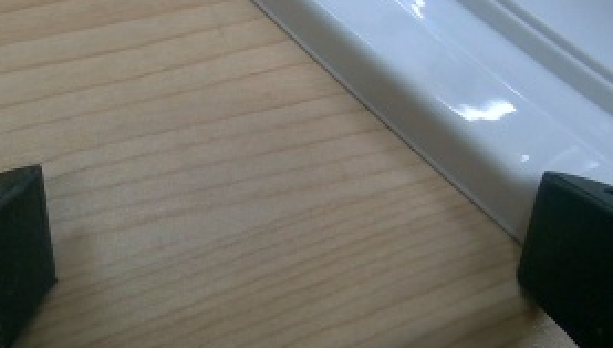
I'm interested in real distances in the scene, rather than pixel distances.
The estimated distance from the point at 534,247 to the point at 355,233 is 32 millimeters.
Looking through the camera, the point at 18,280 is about 71 millimeters away.
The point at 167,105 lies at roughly 109 millimeters from the camera.
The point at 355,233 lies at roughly 102 millimeters from the camera.
